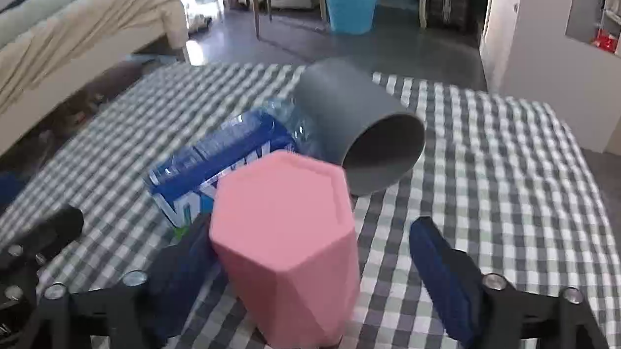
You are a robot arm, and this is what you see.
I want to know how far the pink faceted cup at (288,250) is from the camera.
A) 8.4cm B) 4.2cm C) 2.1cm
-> A
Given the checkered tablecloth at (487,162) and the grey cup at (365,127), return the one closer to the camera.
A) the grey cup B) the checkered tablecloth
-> A
